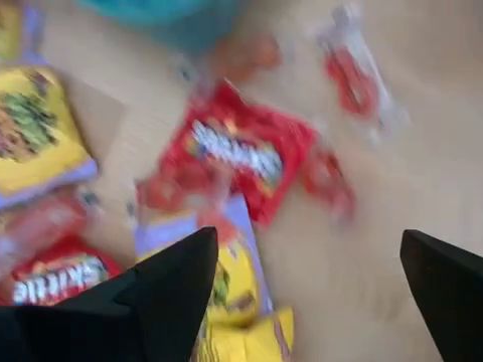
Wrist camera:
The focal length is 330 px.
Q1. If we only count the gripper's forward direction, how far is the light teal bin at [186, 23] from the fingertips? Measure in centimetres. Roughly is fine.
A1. 13

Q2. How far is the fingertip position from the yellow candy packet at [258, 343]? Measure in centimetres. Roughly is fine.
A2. 12

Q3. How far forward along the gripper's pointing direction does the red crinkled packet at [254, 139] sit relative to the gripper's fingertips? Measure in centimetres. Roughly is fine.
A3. 10

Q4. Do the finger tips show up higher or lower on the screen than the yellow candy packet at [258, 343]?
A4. higher

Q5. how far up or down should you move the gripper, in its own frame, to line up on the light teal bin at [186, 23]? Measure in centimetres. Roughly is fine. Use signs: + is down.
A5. -8

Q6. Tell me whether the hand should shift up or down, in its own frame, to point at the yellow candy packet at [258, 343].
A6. down

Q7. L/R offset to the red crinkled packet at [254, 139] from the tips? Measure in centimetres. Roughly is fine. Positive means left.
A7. +3

